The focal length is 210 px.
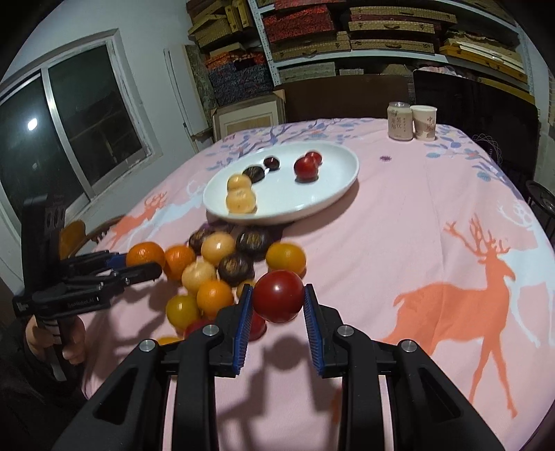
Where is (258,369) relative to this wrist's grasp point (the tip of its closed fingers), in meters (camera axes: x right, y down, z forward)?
(-0.018, 0.071, 0.020)

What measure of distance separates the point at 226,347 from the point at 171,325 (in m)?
0.149

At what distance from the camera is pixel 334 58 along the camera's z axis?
95.5 centimetres

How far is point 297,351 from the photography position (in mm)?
154

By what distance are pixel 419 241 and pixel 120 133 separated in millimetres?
1698

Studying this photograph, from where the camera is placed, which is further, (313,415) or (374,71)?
(374,71)

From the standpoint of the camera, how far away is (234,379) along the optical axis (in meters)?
0.145

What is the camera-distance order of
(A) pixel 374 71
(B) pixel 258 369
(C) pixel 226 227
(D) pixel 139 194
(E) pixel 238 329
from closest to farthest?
(E) pixel 238 329
(B) pixel 258 369
(C) pixel 226 227
(A) pixel 374 71
(D) pixel 139 194

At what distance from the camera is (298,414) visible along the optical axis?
0.113 m

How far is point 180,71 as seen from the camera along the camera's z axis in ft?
3.805

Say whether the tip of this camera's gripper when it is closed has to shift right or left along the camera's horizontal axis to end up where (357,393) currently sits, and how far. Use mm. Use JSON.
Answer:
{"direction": "right", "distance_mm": 20}

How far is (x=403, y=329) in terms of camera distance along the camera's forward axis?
0.140 meters

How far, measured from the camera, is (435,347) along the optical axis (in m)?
0.119

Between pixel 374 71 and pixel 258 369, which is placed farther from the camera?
pixel 374 71

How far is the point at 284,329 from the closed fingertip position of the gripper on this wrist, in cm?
6.2

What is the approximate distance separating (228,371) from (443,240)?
242 mm

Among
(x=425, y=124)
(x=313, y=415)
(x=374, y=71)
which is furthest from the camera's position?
(x=374, y=71)

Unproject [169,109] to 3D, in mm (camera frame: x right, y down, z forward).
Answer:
(-818, -949, 1226)

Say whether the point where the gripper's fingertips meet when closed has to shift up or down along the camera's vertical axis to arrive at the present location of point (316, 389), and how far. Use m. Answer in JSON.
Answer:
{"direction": "down", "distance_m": 0.075}

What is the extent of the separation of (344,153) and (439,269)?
251 mm

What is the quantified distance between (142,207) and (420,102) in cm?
138.8

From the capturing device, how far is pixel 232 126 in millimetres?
1477

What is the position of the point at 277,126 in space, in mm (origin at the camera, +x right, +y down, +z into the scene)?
(-6, -391, 691)

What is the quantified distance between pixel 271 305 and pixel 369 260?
139 millimetres

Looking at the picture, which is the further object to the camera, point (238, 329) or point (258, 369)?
point (258, 369)

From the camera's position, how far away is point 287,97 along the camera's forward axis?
4.068 ft

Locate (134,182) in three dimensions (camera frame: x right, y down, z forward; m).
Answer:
(-0.972, -0.363, 1.163)
